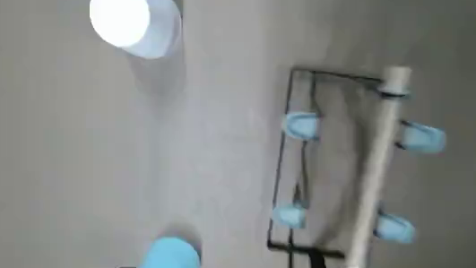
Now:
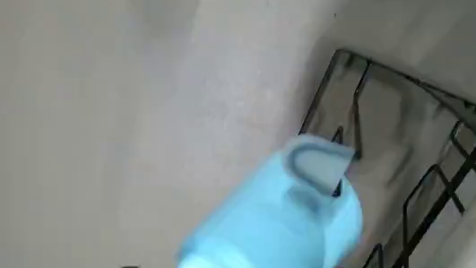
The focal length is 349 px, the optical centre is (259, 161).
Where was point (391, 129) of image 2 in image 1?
[340, 113]
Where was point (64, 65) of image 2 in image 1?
[99, 138]
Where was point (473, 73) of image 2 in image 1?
[379, 61]
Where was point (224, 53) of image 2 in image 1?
[213, 96]
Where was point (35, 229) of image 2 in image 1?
out of view
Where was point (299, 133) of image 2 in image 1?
[281, 135]
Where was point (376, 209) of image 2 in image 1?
[350, 171]
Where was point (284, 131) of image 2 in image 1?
[270, 137]
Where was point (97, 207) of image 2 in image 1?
[145, 240]
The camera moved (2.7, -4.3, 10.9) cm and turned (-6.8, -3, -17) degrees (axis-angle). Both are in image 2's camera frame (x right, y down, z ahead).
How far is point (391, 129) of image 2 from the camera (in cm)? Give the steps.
Match in image 1: (340, 113)
Lens distortion: small
Corrected for the turn = (340, 113) rotated by (6.8, 3, 17) degrees = (378, 99)
Disparity in y = 99 - 129 = -30 px
Pixels from centre = 99 - 161 = -62 px
Depth = (focal length × move down - pixels from centre × move ahead) / disparity = (349 × (-4.3) - (-62) × 10.9) / (-30) = (-1500.7 - (-675.8)) / (-30) = -824.9 / (-30) = 27.5 cm
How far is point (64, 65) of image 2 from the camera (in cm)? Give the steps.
Match in image 1: (99, 138)
Lens distortion: small
Corrected for the turn = (99, 138) rotated by (6.8, 3, 17) degrees = (137, 54)
Disparity in x = 137 - 64 = 73 px
Pixels from centre = 137 - 259 = -122 px
Depth = (focal length × move right - pixels from centre × move ahead) / disparity = (349 × 2.7 - (-122) × 10.9) / 73 = (942.3 - (-1329.8)) / 73 = 2272.1 / 73 = 31.1 cm
